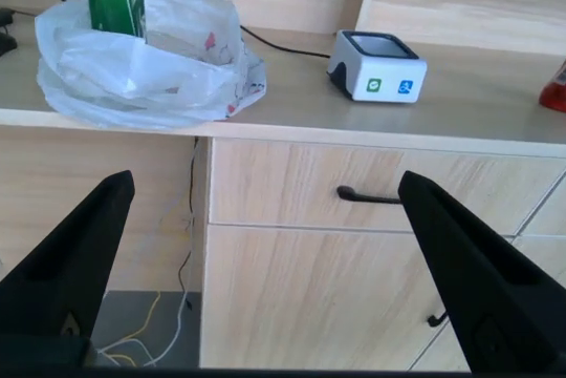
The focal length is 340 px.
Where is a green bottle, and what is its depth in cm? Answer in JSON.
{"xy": [108, 21], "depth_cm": 37.0}
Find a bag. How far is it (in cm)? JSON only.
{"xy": [179, 82], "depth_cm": 25.0}
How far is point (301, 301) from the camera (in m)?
0.566
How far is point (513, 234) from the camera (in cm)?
50.9
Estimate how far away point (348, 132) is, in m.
0.372
